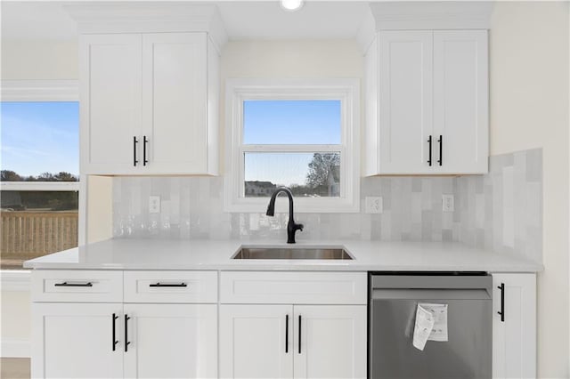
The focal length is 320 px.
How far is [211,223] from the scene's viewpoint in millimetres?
2283

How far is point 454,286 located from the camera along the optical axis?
152 centimetres

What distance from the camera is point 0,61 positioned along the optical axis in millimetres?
2393

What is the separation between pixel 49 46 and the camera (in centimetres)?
237

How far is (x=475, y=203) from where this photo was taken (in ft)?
6.66

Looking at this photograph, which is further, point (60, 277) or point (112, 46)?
point (112, 46)

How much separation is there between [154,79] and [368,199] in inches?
62.7

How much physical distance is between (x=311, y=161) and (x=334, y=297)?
1.09 metres

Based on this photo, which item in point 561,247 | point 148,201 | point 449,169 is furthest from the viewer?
point 148,201

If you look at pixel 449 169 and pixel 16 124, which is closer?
pixel 449 169

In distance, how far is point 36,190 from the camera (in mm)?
2502

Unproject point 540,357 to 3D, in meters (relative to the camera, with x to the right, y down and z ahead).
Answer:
(1.22, 0.80, 1.53)

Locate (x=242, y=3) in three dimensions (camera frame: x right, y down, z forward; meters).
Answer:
(-0.25, -1.09, 1.88)

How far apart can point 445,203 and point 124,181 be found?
228cm

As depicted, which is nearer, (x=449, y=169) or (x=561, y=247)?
(x=561, y=247)

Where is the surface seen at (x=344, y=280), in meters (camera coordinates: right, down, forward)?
(0.29, 0.44, 1.56)

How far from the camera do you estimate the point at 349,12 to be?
1948 mm

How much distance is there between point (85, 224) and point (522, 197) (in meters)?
2.75

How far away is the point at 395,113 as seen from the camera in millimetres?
1899

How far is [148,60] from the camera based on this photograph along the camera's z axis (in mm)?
1926

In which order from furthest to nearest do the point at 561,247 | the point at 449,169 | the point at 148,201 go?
the point at 148,201 → the point at 449,169 → the point at 561,247

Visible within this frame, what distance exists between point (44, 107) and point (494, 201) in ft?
10.5

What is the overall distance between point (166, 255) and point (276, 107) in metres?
1.29
